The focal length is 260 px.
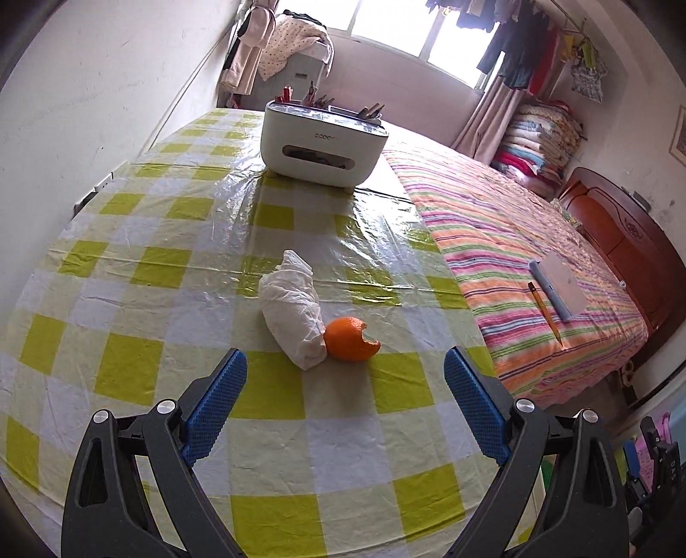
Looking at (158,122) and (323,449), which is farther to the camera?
(158,122)

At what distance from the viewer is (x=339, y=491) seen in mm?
138

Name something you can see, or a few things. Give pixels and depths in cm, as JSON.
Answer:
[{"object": "checked tablecloth", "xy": [142, 309], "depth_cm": 18.2}, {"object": "crumpled white tissue wad", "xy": [294, 315], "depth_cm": 19.8}, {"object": "orange peel", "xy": [350, 338], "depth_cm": 20.0}]

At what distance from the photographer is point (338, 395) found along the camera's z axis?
192 millimetres

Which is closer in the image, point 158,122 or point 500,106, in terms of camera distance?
point 158,122

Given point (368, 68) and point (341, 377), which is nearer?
point (341, 377)

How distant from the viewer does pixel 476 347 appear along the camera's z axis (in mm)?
273

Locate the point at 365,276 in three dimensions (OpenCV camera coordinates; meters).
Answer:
(0.024, -0.006, 0.300)

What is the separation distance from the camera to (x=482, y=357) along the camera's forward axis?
264 mm

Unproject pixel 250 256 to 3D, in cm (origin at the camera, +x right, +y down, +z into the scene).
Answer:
(-10.0, -2.7, 26.8)

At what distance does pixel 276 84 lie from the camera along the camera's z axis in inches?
57.45

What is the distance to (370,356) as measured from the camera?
0.21 meters

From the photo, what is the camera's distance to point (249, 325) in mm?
212

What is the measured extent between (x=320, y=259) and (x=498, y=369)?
26.7 cm

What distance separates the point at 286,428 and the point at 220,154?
1.584 ft

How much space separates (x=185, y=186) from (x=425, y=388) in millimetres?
405

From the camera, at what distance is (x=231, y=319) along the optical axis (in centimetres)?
20.9

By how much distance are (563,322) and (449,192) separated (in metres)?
0.43
